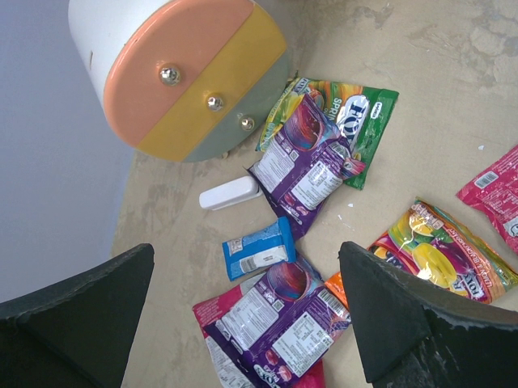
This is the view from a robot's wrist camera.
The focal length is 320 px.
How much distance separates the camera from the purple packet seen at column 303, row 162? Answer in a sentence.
I'd say 16.4 inches.
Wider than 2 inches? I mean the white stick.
no
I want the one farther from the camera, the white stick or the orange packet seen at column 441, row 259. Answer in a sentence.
The white stick is the more distant one.
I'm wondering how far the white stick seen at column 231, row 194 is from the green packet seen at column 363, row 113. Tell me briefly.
Approximately 8.7 inches.
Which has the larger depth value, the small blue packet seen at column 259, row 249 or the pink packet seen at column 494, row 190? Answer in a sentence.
That would be the small blue packet.
